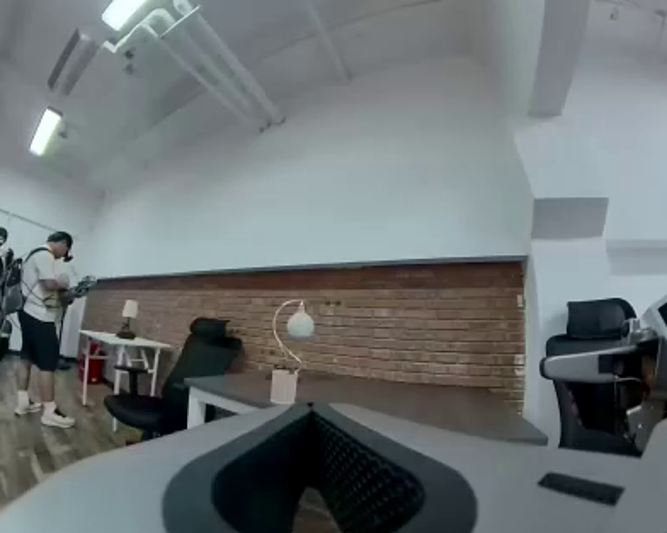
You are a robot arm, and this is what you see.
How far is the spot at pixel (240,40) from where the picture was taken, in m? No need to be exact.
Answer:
That's 1.68 meters.
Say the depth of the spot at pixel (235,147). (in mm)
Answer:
Depth: 2293 millimeters.
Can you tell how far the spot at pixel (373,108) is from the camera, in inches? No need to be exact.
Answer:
About 71 inches from the camera.
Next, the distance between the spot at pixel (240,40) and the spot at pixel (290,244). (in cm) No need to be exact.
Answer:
Estimated: 183 centimeters.
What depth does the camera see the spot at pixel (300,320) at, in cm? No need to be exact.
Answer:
Roughly 124 centimeters from the viewpoint.
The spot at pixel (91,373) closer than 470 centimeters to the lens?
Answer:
Yes
